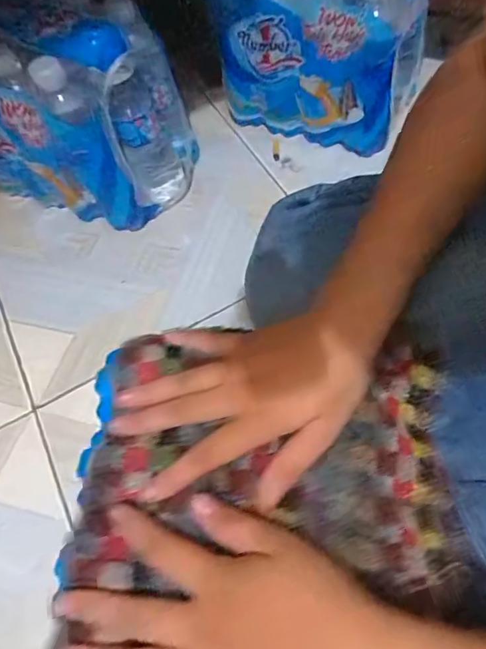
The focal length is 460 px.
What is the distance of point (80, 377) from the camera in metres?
0.57

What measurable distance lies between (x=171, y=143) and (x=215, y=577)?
1.798 feet

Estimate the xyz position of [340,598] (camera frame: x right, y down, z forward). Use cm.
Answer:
(5.3, 14.6, 24.2)

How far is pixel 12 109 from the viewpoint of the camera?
20.83 inches

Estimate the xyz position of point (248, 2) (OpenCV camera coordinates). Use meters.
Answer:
(0.010, -0.395, 0.570)

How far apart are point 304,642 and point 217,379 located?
155mm

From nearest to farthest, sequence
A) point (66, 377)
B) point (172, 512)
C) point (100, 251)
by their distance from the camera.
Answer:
point (172, 512), point (66, 377), point (100, 251)

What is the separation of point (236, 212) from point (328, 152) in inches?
6.84

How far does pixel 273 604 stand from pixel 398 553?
82mm

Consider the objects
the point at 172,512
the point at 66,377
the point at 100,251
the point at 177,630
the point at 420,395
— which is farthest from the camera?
the point at 100,251

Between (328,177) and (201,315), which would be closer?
(201,315)

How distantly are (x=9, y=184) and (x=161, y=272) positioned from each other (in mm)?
268

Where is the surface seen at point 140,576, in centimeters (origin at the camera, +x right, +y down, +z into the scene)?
(-5.6, 14.2, 27.1)

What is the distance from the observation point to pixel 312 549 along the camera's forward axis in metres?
0.26

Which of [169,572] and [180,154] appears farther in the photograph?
[180,154]

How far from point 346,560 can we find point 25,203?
2.177 ft

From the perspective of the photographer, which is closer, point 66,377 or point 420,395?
point 420,395

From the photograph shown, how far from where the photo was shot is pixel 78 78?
0.50 meters

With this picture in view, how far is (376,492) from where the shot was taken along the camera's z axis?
0.942ft

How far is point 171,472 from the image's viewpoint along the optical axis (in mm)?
296

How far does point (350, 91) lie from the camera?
1.938 feet

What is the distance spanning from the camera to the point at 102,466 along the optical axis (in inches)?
12.21

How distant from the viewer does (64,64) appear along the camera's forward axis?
49.5cm
